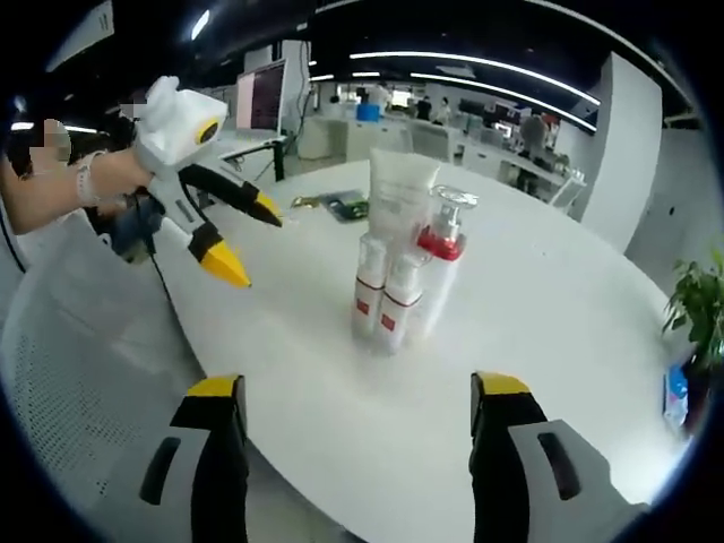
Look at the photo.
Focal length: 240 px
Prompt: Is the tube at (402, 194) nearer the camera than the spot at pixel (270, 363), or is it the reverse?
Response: That would be the tube at (402, 194).

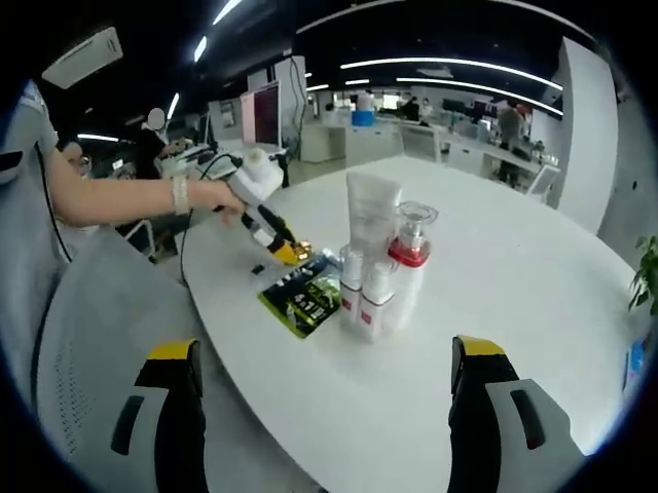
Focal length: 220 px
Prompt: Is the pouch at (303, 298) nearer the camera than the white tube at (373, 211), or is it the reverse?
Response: That would be the white tube.

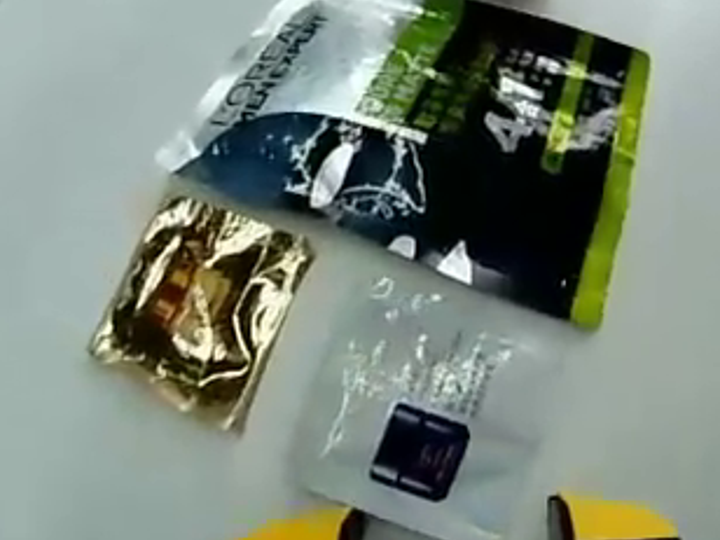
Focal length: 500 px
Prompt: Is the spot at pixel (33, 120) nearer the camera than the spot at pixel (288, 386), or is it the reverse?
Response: That would be the spot at pixel (288, 386).

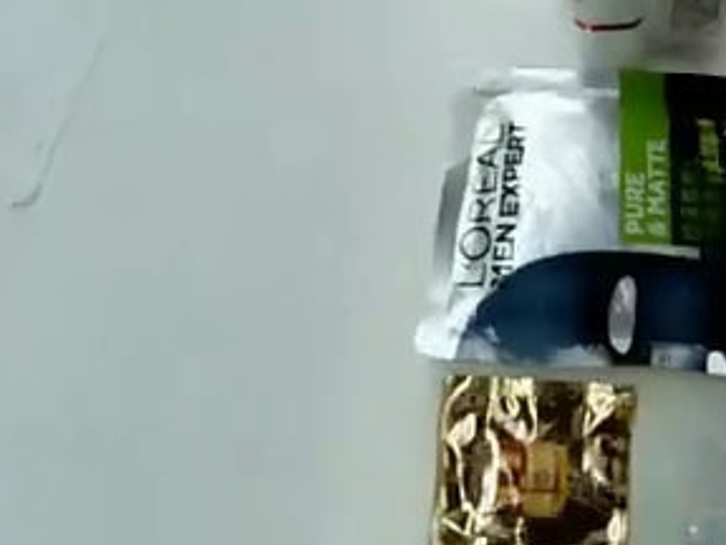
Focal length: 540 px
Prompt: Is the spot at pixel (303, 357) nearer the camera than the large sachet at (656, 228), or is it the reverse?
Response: That would be the large sachet at (656, 228).

